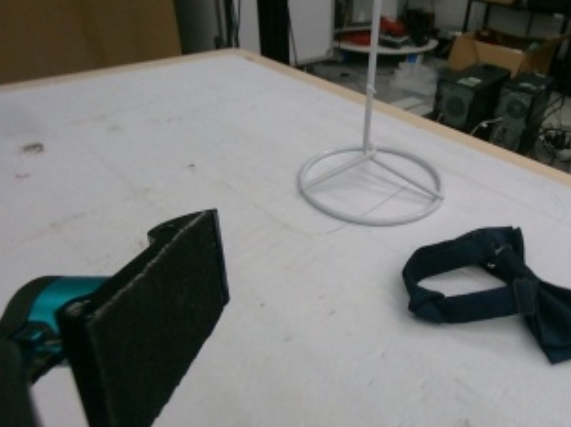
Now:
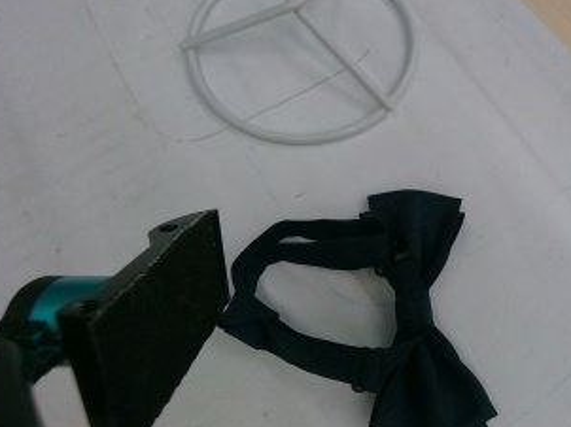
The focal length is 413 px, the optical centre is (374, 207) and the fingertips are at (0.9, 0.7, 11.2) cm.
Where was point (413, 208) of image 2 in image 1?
[490, 230]
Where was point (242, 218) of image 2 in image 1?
[383, 264]
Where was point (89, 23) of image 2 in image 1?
[229, 189]
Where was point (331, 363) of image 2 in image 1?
[497, 303]
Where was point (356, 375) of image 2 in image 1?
[517, 302]
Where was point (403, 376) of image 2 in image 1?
[541, 309]
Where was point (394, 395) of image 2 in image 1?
[543, 322]
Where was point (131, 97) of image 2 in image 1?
[275, 219]
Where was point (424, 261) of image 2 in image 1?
[514, 249]
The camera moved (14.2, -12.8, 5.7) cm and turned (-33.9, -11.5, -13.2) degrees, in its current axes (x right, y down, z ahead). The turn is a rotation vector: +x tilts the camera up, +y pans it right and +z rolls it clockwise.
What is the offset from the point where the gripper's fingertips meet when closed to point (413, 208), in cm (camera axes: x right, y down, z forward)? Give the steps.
Same point in image 1: (490, 230)
Lens distortion: small
Without the rotation = (490, 230) rotated by (33.9, 11.5, 13.2) degrees = (635, 0)
Shift in x = 635 - 413 = 222 px
Pixels from centre = 635 - 374 = 261 px
Depth = (focal length * move right - pixels from centre * move ahead) / shift = (413 * 14.2 - 261 * 5.7) / 222 = (5864.6 - 1487.7) / 222 = 4376.9 / 222 = 19.7 cm
Right of the camera = (x - centre x) * depth / focal length = (413 - 374) * 19.7 / 413 = 1.9 cm
Down from the camera = (y - centre y) * depth / focal length = (208 - 207) * 19.7 / 413 = 0.0 cm
From the fingertips = (right, down, depth) - fingertips = (1.9, 0.0, 19.7) - (0.9, 0.7, 11.2) = (1.0, -0.7, 8.5) cm
If I closed now, would that point be between the fingertips? no
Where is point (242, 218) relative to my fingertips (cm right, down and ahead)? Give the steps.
Same point in image 1: (383, 264)
Lens distortion: small
Without the rotation = (383, 264) rotated by (33.9, 11.5, 13.2) degrees = (491, 17)
Shift in x = 491 - 242 = 249 px
Pixels from centre = 491 - 374 = 117 px
Depth = (focal length * move right - pixels from centre * move ahead) / shift = (413 * 14.2 - 117 * 5.7) / 249 = (5864.6 - 666.9) / 249 = 5197.7 / 249 = 20.9 cm
Right of the camera = (x - centre x) * depth / focal length = (242 - 374) * 20.9 / 413 = -6.7 cm
Down from the camera = (y - centre y) * depth / focal length = (218 - 207) * 20.9 / 413 = 0.6 cm
From the fingertips = (right, down, depth) - fingertips = (-6.7, 0.6, 20.9) - (0.9, 0.7, 11.2) = (-7.6, -0.1, 9.7) cm
If I closed now, would that point be between the fingertips? no
